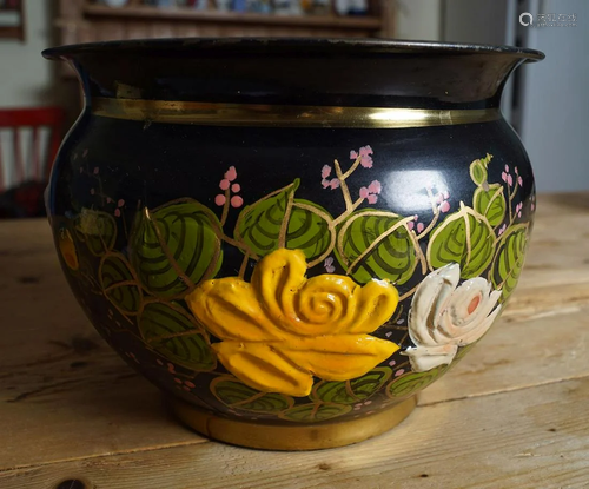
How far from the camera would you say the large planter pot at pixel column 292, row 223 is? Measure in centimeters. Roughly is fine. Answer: About 51 cm
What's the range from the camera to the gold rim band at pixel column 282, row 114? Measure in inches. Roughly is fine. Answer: About 20 in
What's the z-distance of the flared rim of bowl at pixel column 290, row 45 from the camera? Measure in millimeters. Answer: About 486 mm
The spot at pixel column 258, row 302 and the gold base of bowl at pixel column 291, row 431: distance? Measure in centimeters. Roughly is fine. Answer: About 12 cm
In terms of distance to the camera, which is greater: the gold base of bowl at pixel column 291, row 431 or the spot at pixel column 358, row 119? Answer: The gold base of bowl at pixel column 291, row 431
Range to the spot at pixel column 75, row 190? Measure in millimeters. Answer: About 561 mm
